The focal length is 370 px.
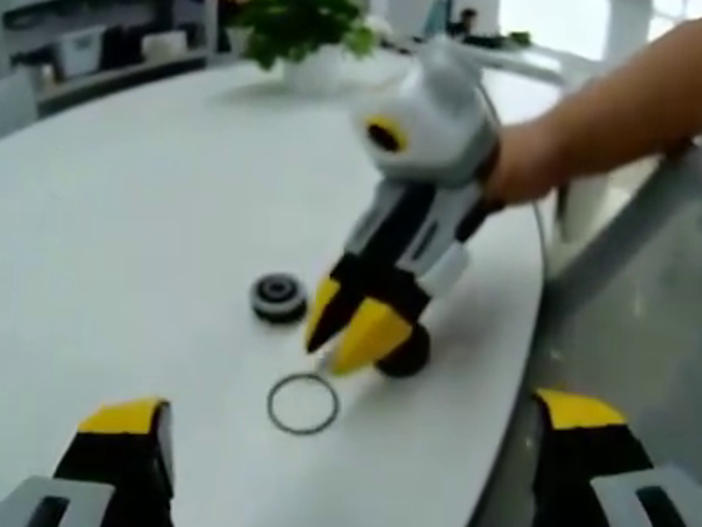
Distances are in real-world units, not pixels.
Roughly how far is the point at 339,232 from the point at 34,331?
1.008 feet

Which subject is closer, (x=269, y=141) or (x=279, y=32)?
(x=269, y=141)

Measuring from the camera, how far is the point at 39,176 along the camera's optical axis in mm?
452

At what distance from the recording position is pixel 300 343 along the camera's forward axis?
0.852 feet

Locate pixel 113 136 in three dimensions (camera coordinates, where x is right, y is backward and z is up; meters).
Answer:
(-0.465, -0.591, 0.239)

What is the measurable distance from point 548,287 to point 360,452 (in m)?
0.25

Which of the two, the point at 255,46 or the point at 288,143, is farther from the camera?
the point at 255,46

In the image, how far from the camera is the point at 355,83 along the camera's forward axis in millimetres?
967

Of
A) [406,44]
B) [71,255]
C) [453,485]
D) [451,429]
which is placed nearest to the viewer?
[453,485]

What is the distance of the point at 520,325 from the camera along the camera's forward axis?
0.28 metres

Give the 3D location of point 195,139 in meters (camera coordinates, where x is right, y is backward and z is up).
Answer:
(-0.263, -0.567, 0.205)

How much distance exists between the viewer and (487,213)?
0.749 ft

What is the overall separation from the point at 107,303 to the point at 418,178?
0.877 ft

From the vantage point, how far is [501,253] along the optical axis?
359mm

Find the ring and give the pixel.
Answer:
(304, 404)

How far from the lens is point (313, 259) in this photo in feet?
1.11

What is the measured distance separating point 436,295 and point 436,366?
0.07 meters

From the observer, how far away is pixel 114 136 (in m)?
0.59
